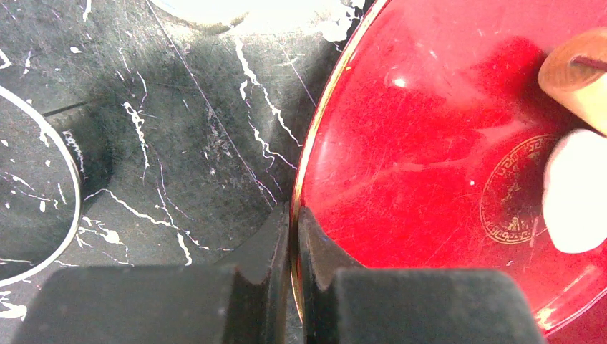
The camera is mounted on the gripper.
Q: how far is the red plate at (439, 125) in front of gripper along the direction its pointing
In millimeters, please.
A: Close to 33 millimeters.
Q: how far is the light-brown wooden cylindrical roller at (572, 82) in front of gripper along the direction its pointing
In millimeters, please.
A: Close to 38 millimeters.
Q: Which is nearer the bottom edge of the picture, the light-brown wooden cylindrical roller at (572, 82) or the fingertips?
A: The fingertips are closer to the bottom edge than the light-brown wooden cylindrical roller at (572, 82).
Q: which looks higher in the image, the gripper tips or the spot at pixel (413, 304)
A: The gripper tips are higher in the image.
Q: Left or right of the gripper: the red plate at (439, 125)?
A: Should be right.
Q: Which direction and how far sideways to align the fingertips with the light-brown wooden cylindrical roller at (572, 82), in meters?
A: I'd say 0.125 meters right.
